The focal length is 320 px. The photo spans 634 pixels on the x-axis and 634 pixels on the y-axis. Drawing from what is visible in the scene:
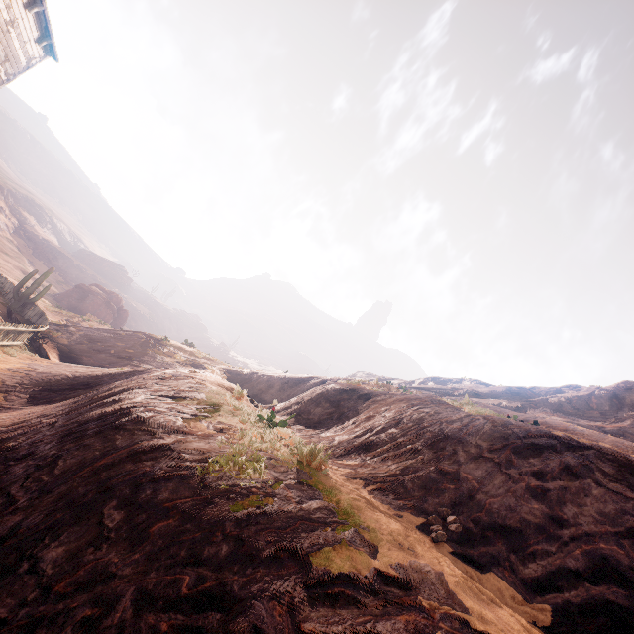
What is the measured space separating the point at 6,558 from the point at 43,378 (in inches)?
360

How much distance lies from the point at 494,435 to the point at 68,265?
78.3 m

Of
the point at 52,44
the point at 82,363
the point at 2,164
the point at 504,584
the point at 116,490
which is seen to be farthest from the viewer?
the point at 2,164

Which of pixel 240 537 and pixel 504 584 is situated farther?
pixel 504 584

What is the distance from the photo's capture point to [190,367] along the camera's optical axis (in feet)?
68.8

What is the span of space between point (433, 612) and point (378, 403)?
796 cm

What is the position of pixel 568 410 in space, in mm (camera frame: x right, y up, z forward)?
(18134, -6760, 22891)

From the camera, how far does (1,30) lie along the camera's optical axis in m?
11.3

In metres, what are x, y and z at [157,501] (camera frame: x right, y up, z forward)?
(-1.51, -1.74, 2.99)

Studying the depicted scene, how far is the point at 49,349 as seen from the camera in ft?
54.4

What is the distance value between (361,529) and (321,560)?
2.03 feet

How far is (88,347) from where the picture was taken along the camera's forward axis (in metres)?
18.7

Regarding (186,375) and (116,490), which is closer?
(116,490)

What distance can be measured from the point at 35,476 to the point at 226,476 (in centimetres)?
224

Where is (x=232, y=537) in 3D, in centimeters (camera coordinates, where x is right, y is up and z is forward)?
(-71, -185, 266)

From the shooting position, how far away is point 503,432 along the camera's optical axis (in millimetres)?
6012

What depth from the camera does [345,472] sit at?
17.7ft

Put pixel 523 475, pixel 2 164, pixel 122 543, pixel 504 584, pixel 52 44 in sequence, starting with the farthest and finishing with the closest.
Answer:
pixel 2 164
pixel 52 44
pixel 523 475
pixel 504 584
pixel 122 543

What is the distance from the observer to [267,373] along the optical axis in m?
22.8

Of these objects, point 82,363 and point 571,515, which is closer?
point 571,515

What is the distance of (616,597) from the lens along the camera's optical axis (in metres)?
3.51

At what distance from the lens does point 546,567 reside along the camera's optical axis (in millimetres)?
3852

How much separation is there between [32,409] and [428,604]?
29.1 ft
